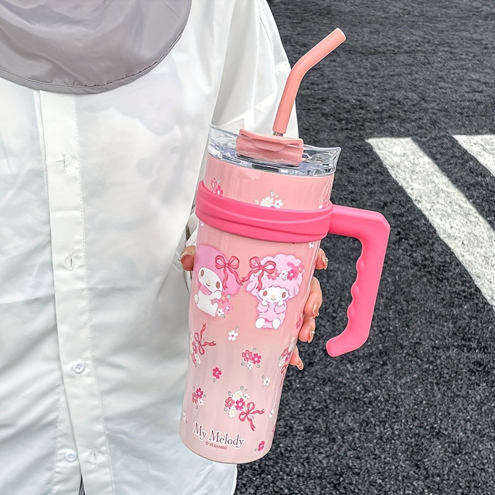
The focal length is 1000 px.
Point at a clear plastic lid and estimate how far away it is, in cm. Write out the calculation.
Pixel: (277, 165)
Endpoints: (208, 146), (335, 166)
Apparent size = sqrt((335 - 208)**2 + (166 - 146)**2) = 129 px
Real size ~ 9.3 cm
Depth = focal length * real size / apparent size = 1000 * 9.3 / 129 = 72.1 cm
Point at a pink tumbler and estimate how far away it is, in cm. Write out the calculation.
Pixel: (263, 280)
Endpoints: (223, 460), (337, 30)
Apparent size = sqrt((337 - 223)**2 + (460 - 30)**2) = 445 px
Real size ~ 33.0 cm
Depth = focal length * real size / apparent size = 1000 * 33.0 / 445 = 74.2 cm
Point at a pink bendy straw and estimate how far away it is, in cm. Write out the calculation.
Pixel: (284, 111)
Endpoints: (260, 159), (337, 28)
Apparent size = sqrt((337 - 260)**2 + (159 - 28)**2) = 152 px
Real size ~ 10.7 cm
Depth = focal length * real size / apparent size = 1000 * 10.7 / 152 = 70.4 cm
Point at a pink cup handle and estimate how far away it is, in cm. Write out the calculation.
Pixel: (365, 273)
Endpoints: (354, 349), (365, 210)
Apparent size = sqrt((365 - 354)**2 + (349 - 210)**2) = 139 px
Real size ~ 10.8 cm
Depth = focal length * real size / apparent size = 1000 * 10.8 / 139 = 77.7 cm
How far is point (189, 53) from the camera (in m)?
0.83
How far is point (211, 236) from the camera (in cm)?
73.9
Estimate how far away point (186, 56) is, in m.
0.83
